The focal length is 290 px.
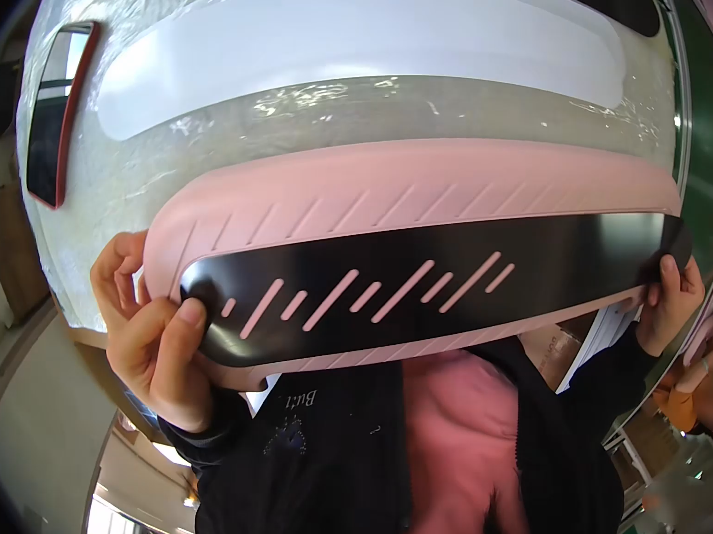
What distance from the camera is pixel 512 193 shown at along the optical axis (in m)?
0.123

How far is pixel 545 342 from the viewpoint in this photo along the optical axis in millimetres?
908

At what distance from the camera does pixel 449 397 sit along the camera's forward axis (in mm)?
214

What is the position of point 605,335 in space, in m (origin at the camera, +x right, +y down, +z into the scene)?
(0.439, 0.125, 0.348)

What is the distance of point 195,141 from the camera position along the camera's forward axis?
144mm

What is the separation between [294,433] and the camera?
0.193 m

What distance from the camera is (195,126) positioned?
0.456 ft

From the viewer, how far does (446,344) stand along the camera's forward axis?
184mm

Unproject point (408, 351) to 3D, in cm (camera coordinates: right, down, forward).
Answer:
(3.4, 5.7, 18.3)

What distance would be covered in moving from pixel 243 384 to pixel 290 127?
177 millimetres

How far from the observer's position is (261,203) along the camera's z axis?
0.118 metres

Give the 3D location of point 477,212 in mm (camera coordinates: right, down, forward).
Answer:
(58, -27, 128)

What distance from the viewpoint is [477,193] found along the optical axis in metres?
0.122
